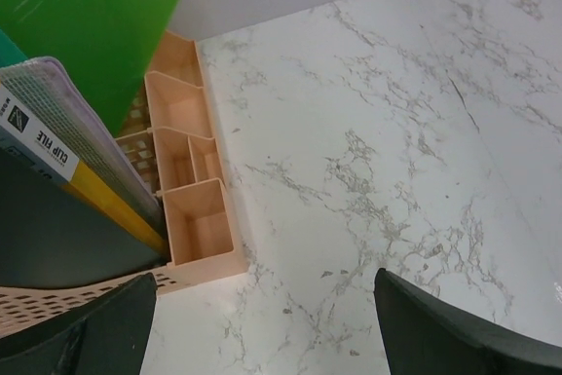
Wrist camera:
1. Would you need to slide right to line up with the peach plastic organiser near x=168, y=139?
No
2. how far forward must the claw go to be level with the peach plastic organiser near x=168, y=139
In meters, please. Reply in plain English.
The approach-axis offset between the TCP and the peach plastic organiser near x=168, y=139 is 0.285 m.
